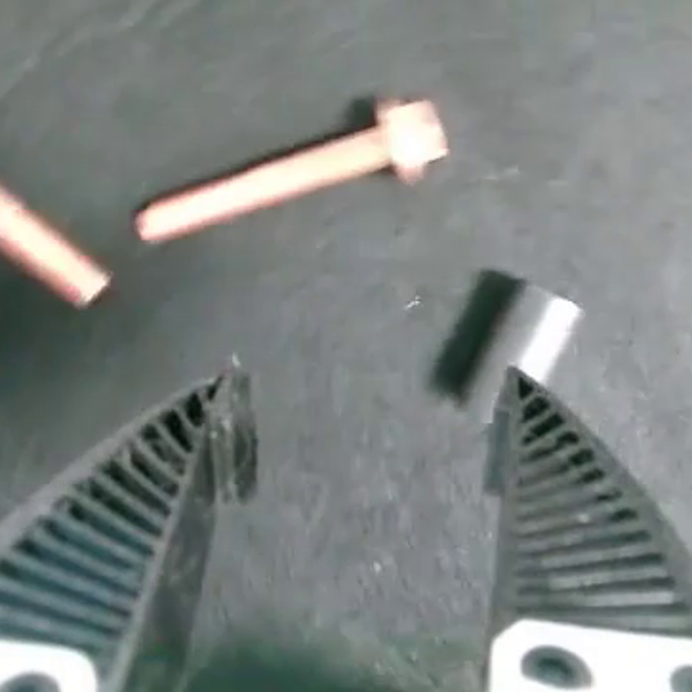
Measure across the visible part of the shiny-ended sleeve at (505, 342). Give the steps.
Actual size ≈ 3.1 cm
Edges: (474, 404), (535, 287)
Size in the image = √((535 − 474)² + (404 − 287)²) = 132 px
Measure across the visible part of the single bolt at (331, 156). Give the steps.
Actual size ≈ 7.4 cm
Edges: (157, 199), (443, 129)
Size in the image = √((443 − 157)² + (199 − 129)²) = 294 px
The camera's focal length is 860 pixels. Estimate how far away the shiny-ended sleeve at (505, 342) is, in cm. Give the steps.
Distance = focal length × actual size ÷ size in the image = 860 × 3.1 ÷ 132 = 20.2 cm
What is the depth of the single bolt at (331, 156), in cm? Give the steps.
Distance = focal length × actual size ÷ size in the image = 860 × 7.4 ÷ 294 = 21.6 cm
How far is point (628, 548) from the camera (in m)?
0.091
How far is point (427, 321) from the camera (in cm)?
21.7
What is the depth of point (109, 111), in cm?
22.2
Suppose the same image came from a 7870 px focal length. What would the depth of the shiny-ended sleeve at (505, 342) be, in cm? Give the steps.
Distance = focal length × actual size ÷ size in the image = 7870 × 3.1 ÷ 132 = 184.8 cm
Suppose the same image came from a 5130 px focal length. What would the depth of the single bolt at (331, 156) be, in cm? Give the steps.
Distance = focal length × actual size ÷ size in the image = 5130 × 7.4 ÷ 294 = 129.1 cm
